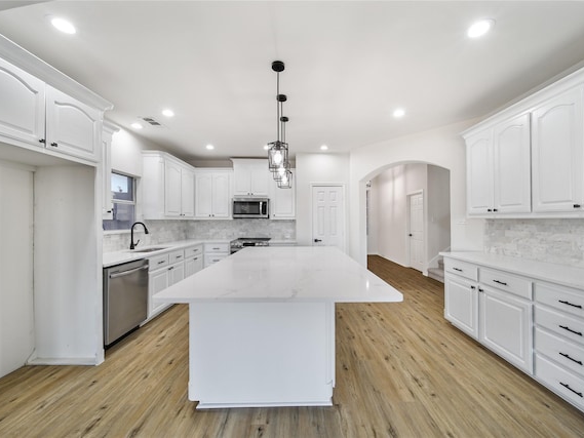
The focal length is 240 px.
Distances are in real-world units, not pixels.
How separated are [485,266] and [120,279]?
3.74 m

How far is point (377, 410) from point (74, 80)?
363cm

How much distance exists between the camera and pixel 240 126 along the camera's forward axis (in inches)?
140

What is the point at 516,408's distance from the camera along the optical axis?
164 cm

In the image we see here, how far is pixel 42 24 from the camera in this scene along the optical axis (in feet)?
5.64

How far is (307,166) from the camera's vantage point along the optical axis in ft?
16.3

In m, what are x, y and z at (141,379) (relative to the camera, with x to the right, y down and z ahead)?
(-1.27, 1.35, 2.07)

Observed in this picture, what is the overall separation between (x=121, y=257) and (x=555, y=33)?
4.47 m

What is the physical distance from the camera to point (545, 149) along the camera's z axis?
204 cm

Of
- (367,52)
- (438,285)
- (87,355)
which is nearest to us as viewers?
(367,52)

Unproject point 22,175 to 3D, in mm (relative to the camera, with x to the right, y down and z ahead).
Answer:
(-2405, -384, 2236)

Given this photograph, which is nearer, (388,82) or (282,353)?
(282,353)

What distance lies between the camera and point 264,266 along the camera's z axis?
7.02ft

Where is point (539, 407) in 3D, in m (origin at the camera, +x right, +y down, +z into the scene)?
(1.75, 1.34, 1.65)

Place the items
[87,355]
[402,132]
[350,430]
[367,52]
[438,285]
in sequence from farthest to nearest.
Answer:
1. [438,285]
2. [402,132]
3. [87,355]
4. [367,52]
5. [350,430]

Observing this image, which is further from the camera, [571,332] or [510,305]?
[510,305]

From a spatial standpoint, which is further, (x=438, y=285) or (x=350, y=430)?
(x=438, y=285)

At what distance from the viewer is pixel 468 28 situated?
1686mm

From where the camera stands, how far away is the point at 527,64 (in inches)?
81.8

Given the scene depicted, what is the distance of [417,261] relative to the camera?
6.25 metres

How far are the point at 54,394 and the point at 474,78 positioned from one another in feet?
14.9

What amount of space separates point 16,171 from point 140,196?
176 centimetres

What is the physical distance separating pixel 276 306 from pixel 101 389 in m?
1.63
